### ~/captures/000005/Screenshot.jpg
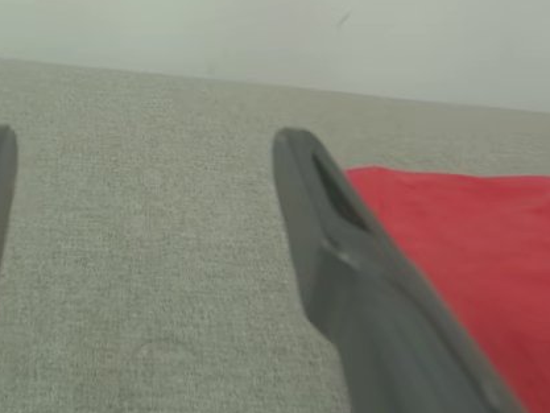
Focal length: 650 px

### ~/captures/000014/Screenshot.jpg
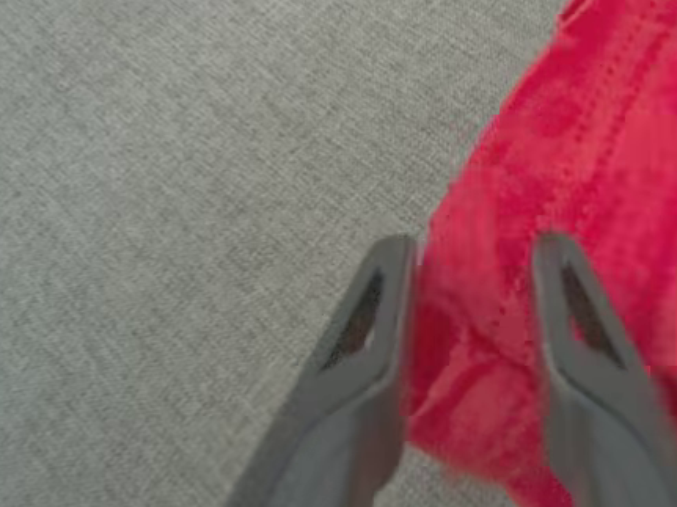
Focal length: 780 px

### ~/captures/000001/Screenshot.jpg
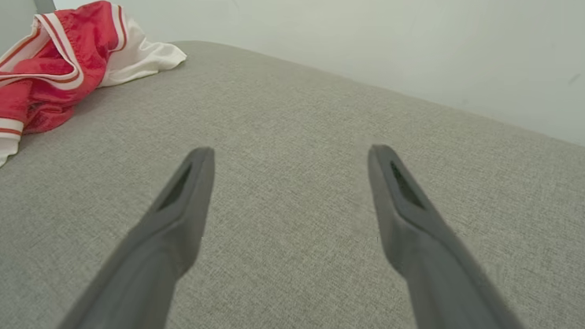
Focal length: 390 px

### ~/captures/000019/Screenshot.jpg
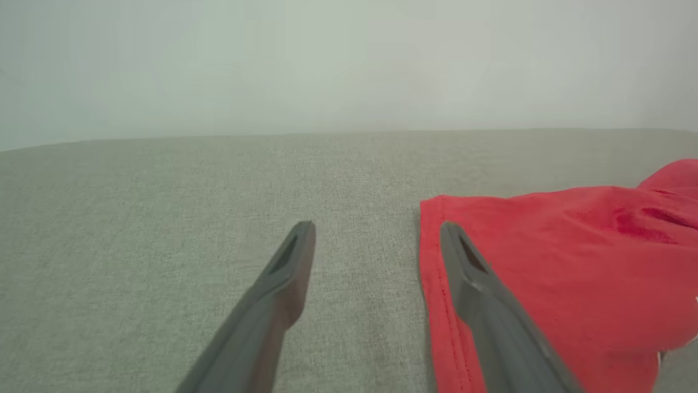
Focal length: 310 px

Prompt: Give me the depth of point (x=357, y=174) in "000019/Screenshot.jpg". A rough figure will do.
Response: 0.29 m

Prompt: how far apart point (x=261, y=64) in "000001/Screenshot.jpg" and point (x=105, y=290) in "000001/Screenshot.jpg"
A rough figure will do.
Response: 0.44 m

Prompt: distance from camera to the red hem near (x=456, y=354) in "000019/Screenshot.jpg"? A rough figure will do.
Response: 0.15 m

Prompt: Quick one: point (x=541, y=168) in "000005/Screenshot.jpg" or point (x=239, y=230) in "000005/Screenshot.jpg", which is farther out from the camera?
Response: point (x=541, y=168) in "000005/Screenshot.jpg"

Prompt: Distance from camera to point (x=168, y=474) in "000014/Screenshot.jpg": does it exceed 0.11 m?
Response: yep

